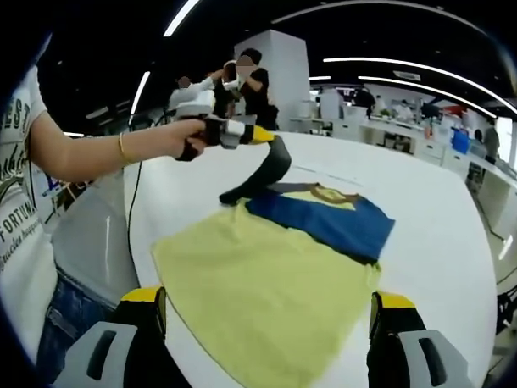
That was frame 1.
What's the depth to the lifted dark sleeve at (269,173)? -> Approx. 35.0 cm
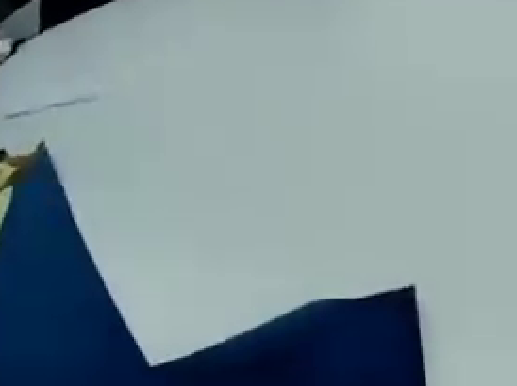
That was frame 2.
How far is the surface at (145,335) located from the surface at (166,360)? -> Approx. 1.8 cm
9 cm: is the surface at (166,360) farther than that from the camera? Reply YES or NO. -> YES
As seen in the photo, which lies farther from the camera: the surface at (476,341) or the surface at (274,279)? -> The surface at (274,279)
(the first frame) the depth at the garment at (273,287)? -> Approx. 22.2 cm
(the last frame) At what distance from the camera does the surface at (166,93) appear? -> Approx. 34.9 cm
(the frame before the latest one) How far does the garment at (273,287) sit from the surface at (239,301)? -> Approx. 5.0 cm
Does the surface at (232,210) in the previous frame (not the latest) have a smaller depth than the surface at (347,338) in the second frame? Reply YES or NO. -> NO
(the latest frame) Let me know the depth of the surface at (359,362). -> Approx. 12.6 cm
